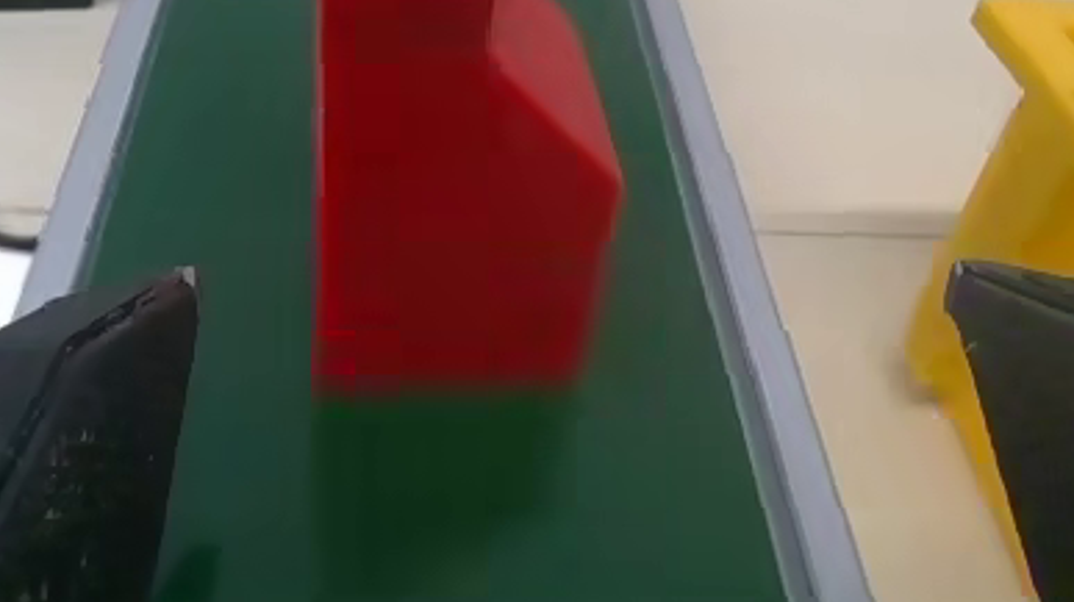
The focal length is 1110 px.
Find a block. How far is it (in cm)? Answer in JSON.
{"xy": [437, 156], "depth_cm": 10.8}
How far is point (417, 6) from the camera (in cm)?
10.0
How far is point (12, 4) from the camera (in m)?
0.32
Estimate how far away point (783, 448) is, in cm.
12.5
